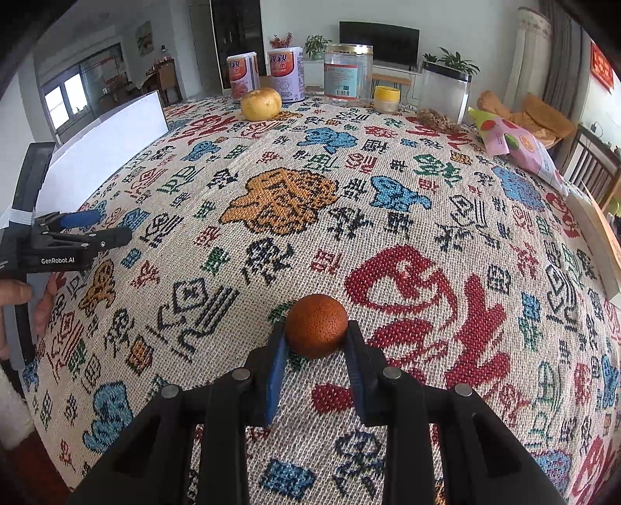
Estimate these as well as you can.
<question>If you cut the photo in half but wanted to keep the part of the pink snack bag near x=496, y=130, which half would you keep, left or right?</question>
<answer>right</answer>
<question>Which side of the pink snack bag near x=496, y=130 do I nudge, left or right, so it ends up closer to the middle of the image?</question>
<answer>right</answer>
